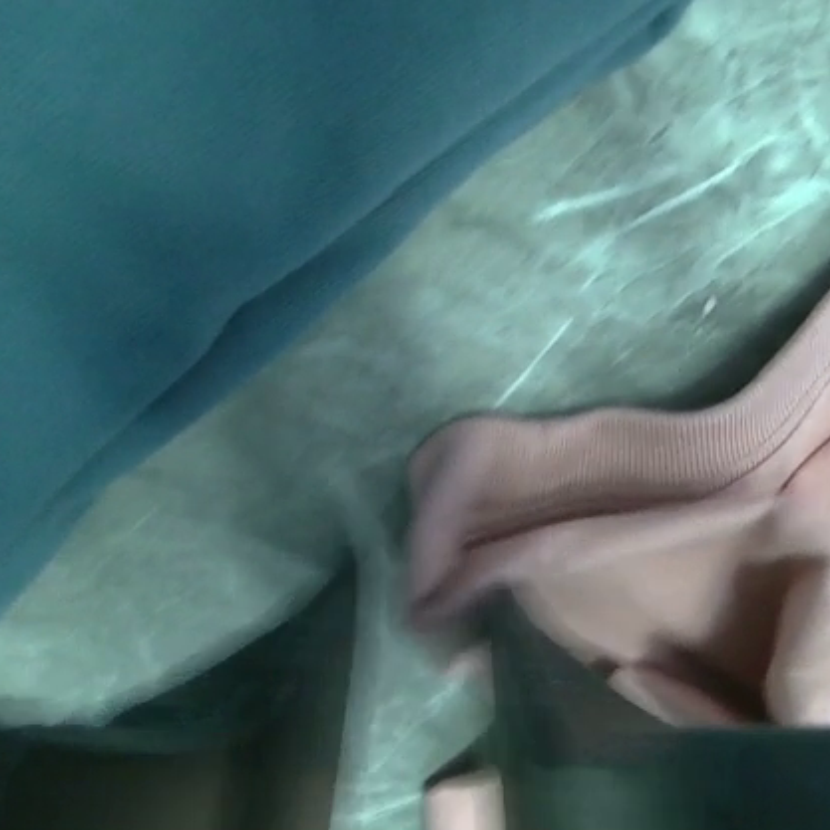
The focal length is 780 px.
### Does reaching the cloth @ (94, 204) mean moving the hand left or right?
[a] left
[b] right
a

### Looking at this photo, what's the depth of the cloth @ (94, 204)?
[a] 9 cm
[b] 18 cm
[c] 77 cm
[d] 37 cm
a

